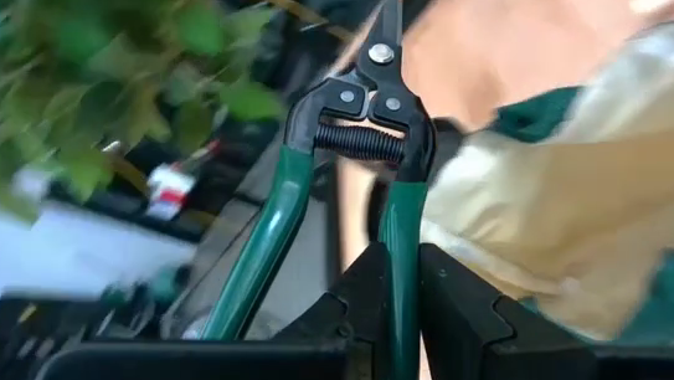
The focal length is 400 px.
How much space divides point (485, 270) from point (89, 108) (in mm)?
226

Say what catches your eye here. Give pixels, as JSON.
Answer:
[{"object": "shears", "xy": [397, 288]}]

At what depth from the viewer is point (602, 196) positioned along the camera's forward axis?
224 millimetres

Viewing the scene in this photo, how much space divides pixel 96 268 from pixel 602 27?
4654 mm

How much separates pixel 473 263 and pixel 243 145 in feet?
13.380

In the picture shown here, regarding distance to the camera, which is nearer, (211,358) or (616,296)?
(211,358)

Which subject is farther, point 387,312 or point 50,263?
point 50,263

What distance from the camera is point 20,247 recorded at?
378.7 centimetres

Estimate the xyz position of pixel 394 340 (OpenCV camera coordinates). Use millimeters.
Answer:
(12, 33, 86)

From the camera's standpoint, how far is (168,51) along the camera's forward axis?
7.21 inches

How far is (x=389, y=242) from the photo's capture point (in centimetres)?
9.9

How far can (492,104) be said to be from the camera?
41.8cm

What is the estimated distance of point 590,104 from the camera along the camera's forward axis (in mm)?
166

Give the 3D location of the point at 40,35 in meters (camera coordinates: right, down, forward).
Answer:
(-0.111, -0.058, 0.157)

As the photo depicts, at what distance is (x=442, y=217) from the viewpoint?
0.728 ft

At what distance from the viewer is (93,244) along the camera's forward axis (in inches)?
161.05

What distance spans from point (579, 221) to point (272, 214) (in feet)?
0.705

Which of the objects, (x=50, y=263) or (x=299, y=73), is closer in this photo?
(x=299, y=73)
